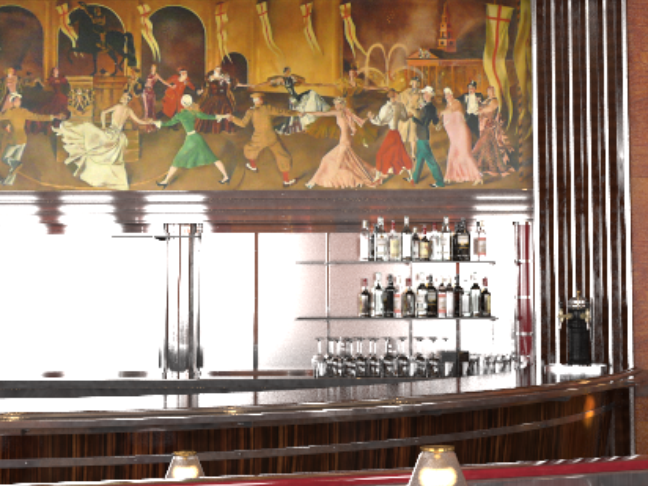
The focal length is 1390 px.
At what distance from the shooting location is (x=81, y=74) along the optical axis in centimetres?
962

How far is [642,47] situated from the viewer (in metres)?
9.12

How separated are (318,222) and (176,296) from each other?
1.07 meters

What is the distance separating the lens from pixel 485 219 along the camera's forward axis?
9.42 metres

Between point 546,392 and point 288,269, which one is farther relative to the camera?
point 288,269

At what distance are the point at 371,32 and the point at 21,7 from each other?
2418 millimetres

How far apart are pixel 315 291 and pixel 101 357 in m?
1.53

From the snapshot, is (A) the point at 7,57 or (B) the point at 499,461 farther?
(A) the point at 7,57

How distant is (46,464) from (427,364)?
3.32m

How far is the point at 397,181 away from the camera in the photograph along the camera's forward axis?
9.49 m

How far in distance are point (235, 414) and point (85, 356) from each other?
136 inches

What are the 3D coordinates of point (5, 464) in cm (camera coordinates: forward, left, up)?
(663, 146, -101)

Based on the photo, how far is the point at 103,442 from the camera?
6.68 m

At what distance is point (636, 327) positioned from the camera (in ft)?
29.8

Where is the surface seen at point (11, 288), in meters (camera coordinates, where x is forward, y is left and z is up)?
(9.82, 2.14, -0.30)

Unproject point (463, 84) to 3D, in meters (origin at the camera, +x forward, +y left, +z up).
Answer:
(9.47, -0.95, 1.09)

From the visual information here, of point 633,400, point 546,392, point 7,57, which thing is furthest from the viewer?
point 7,57

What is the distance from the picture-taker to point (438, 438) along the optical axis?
7.36 metres

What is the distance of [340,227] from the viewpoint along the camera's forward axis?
31.8 ft

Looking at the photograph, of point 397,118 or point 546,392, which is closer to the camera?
point 546,392

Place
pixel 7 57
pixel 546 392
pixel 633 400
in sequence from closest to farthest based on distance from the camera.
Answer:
pixel 546 392 → pixel 633 400 → pixel 7 57

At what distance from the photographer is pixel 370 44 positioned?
374 inches

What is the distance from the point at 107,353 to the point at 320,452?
3.15 m
